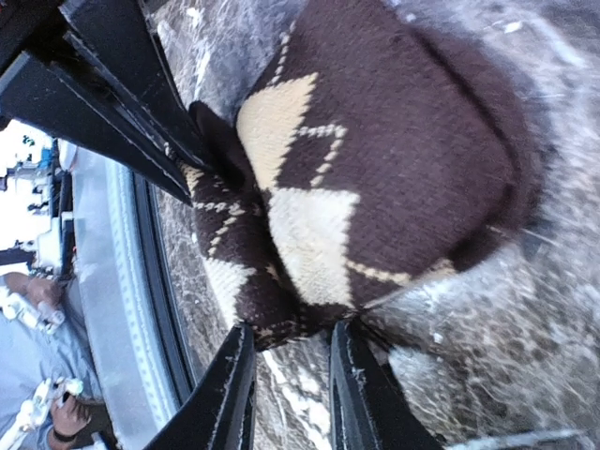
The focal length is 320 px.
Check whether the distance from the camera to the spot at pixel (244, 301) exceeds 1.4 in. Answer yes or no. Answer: yes
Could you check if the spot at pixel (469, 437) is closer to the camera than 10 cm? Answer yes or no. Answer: yes
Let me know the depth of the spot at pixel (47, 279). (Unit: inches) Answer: 31
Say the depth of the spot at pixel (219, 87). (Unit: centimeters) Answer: 14
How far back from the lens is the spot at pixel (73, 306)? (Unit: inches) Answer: 30
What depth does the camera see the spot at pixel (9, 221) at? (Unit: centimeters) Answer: 223
